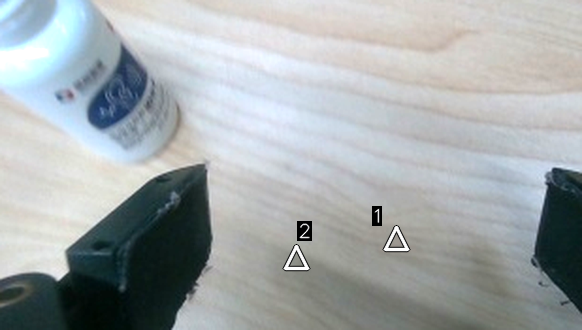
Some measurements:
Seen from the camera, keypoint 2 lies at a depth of 12.0 centimetres.
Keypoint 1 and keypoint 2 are 3.0 centimetres apart.
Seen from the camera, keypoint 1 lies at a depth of 11.6 centimetres.
